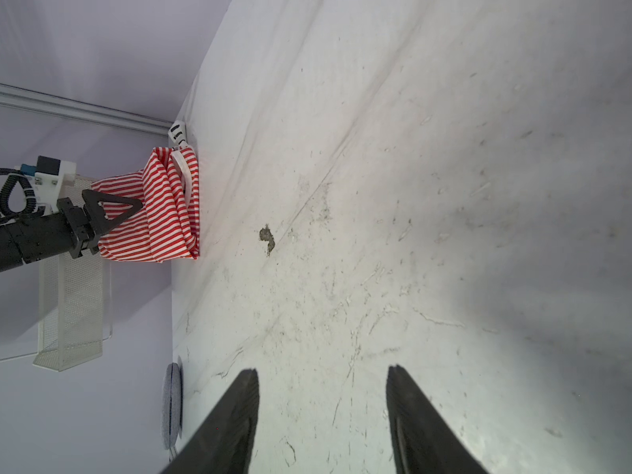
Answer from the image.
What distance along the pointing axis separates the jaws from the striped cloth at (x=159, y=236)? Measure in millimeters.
329
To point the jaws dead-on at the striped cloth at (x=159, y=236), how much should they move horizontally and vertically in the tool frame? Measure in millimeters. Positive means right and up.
[-259, -119]
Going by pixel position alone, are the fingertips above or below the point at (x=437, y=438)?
Above
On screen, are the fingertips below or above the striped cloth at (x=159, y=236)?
Below
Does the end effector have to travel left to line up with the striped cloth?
Yes
